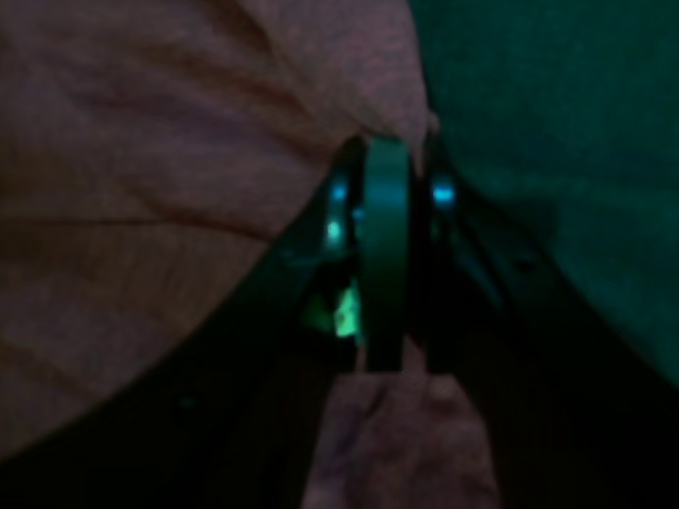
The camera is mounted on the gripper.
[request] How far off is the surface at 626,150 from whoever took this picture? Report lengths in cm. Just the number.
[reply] 13.4
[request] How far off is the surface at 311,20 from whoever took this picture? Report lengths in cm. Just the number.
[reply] 11.8
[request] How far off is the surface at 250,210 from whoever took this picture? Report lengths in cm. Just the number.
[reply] 14.3
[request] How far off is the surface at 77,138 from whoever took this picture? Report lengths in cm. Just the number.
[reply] 15.1
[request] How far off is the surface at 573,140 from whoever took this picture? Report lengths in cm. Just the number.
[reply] 13.7
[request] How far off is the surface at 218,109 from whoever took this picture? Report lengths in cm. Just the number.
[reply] 14.0
